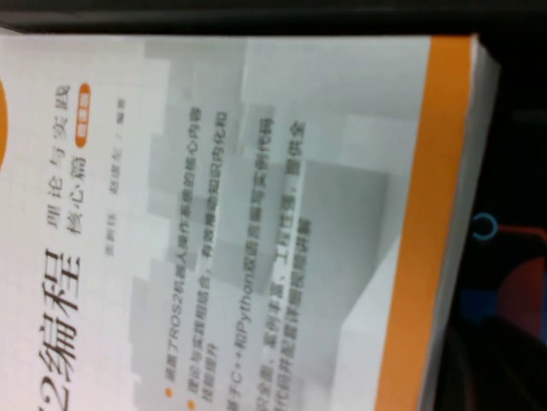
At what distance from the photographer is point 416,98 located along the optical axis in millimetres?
100

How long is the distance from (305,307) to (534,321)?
0.05 meters

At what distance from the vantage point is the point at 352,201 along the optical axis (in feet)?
0.36

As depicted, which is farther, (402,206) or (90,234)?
(90,234)

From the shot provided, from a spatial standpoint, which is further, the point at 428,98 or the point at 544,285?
the point at 544,285

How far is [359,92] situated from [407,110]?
10mm

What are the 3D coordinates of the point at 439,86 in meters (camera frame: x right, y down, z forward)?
(0.032, -0.025, 0.098)

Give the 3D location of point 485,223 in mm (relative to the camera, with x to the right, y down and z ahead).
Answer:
(52, 1, 126)

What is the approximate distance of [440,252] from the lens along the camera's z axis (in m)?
0.10

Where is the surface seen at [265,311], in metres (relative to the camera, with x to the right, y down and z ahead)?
(-0.001, 0.022, 0.122)

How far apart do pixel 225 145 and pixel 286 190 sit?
0.061 feet

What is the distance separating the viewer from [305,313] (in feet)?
0.38

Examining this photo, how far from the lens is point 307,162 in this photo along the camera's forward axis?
111mm

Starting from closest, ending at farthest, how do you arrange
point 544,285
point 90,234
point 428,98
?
1. point 428,98
2. point 544,285
3. point 90,234

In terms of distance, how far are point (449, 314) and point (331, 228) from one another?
33mm

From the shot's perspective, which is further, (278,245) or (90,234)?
(90,234)

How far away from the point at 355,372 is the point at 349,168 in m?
0.04

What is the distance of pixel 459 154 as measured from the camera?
99mm

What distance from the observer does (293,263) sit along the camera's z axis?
0.383 ft

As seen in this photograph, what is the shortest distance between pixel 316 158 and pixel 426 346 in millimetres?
45

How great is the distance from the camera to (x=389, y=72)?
0.10 meters

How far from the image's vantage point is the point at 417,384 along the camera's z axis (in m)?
0.11

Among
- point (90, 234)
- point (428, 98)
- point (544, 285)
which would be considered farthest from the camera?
point (90, 234)
